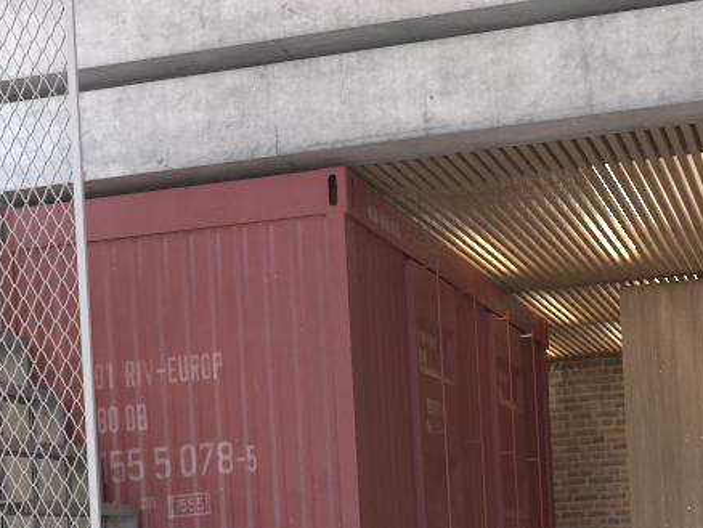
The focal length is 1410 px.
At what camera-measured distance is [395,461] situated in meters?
7.43

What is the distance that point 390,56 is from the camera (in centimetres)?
698

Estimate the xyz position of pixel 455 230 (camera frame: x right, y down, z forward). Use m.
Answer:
(0.63, -0.20, 8.76)

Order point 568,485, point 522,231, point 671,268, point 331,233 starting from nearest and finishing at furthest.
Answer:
point 331,233, point 522,231, point 671,268, point 568,485

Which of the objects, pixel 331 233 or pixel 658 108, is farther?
pixel 331 233

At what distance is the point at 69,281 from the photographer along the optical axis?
748 centimetres

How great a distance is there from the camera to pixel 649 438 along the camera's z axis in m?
10.1

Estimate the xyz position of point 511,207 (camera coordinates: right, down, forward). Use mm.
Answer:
(924, -318, 8310)

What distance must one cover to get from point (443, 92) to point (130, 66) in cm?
167

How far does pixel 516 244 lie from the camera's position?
913cm

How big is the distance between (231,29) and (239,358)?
62.3 inches

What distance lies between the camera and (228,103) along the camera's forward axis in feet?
23.7

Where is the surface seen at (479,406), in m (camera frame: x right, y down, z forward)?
(0.77, 0.86, 8.57)

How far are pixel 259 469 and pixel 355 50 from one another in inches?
83.9

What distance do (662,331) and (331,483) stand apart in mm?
4137

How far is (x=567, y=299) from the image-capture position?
1106cm

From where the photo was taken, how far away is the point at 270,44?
7.26 meters

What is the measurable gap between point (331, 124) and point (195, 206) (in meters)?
0.83

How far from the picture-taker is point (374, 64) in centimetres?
699

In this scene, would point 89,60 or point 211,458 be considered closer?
point 211,458

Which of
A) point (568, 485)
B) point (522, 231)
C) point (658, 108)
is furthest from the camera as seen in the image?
point (568, 485)

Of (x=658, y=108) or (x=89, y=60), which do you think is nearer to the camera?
(x=658, y=108)

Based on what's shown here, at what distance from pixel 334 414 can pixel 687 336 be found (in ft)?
13.4
